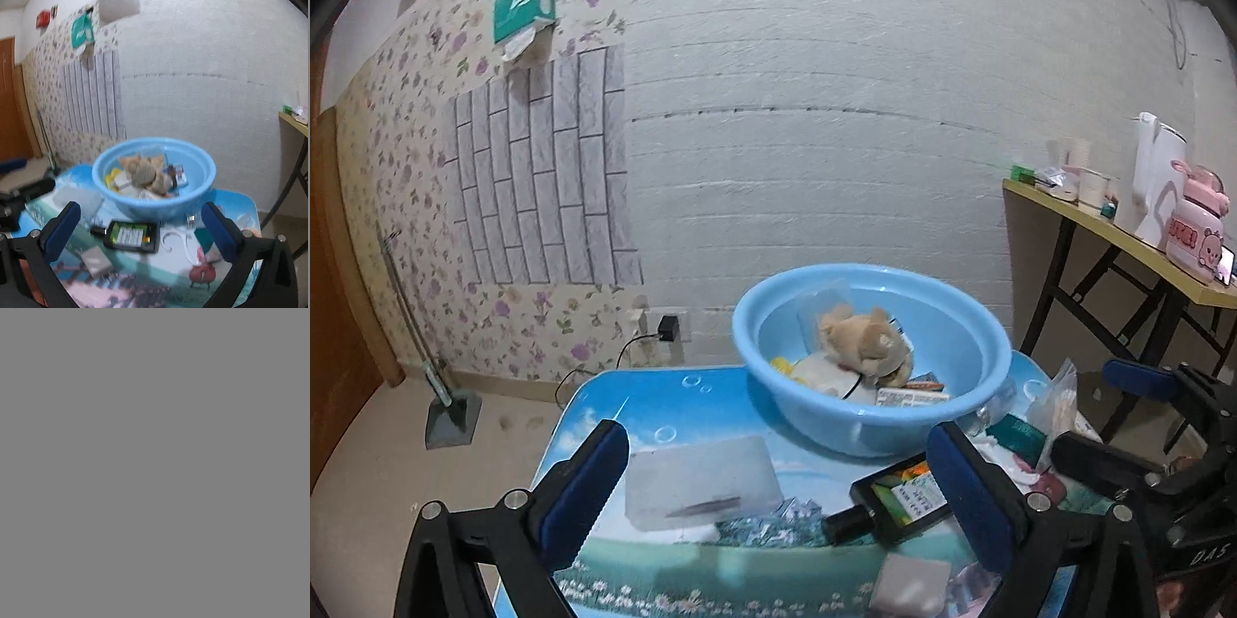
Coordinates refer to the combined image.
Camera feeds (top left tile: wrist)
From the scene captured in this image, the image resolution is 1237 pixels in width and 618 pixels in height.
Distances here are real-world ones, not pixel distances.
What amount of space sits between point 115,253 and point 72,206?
0.580 ft

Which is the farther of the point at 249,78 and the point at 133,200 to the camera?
the point at 249,78

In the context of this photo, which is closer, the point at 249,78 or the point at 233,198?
the point at 233,198

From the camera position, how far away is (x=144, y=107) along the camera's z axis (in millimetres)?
798

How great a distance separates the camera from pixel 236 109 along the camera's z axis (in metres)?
0.604

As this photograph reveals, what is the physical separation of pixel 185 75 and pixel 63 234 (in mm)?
743

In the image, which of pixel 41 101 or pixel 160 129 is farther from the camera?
pixel 41 101

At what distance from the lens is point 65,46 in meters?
0.760

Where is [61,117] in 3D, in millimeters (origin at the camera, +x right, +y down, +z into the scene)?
(-870, -359, 1142)

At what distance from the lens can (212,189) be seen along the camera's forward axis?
0.353m

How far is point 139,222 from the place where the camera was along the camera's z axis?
0.264 meters

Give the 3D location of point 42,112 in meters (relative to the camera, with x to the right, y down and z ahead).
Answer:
(-1.252, -0.494, 1.253)

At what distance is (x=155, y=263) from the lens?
18.8cm

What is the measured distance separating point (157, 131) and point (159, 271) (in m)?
0.733

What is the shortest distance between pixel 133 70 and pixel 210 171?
0.704 metres

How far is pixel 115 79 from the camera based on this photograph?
2.550ft

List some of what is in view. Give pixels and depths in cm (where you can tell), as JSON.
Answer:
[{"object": "flat dark bottle", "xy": [131, 236], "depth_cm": 21.5}, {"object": "white cable", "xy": [186, 247]}]

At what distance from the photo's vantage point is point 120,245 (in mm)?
198
